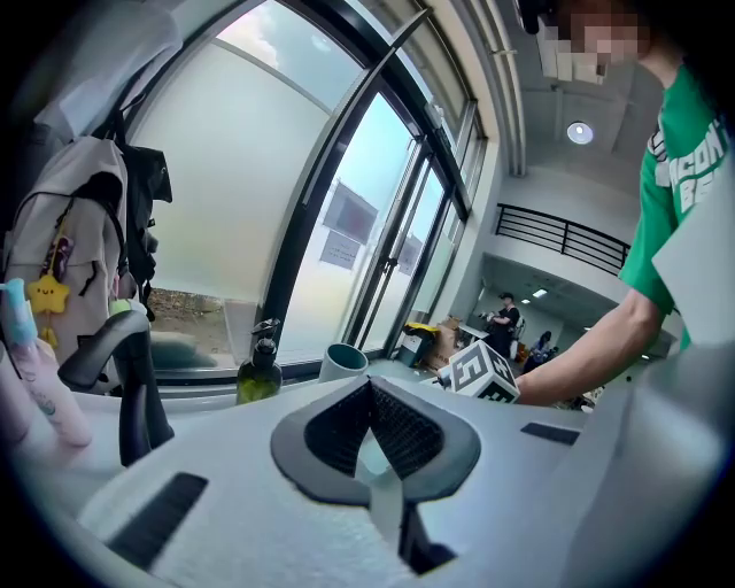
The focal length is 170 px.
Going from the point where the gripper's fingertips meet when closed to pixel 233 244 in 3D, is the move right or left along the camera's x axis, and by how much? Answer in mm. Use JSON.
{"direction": "left", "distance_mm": 686}

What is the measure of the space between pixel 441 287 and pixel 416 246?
1213mm

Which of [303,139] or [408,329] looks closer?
[303,139]

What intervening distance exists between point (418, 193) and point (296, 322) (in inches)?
61.55

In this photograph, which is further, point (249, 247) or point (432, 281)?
point (432, 281)

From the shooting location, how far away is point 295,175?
0.828 m

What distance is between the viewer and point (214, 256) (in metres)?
0.692

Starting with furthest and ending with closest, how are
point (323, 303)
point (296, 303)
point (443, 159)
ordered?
point (443, 159)
point (323, 303)
point (296, 303)

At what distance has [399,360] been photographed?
2276 mm

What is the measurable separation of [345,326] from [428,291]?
60.62 inches

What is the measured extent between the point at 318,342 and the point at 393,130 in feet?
6.168

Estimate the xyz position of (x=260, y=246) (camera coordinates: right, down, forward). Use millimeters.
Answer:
(-582, -244, 846)

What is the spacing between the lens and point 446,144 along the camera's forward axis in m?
1.452

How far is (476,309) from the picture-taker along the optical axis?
4462 millimetres

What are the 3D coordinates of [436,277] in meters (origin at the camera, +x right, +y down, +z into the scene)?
(1.086, -0.210, 2.561)

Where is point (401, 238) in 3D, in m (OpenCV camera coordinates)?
(0.321, -0.488, 1.549)

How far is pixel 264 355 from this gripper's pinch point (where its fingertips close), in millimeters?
154

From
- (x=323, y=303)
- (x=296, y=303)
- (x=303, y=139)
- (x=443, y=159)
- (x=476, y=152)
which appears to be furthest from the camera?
(x=476, y=152)

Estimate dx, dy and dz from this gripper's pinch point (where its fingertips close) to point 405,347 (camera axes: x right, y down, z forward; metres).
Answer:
(0.520, 0.708, 2.125)

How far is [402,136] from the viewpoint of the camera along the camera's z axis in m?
1.190

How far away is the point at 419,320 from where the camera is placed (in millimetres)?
2877

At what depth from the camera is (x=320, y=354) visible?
57.30 inches

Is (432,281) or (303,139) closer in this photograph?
(303,139)

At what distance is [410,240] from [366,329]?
101.3 centimetres

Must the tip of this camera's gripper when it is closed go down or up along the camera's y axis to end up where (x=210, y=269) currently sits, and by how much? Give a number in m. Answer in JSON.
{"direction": "up", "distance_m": 0.162}

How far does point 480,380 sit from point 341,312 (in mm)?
1335

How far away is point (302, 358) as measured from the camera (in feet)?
4.334
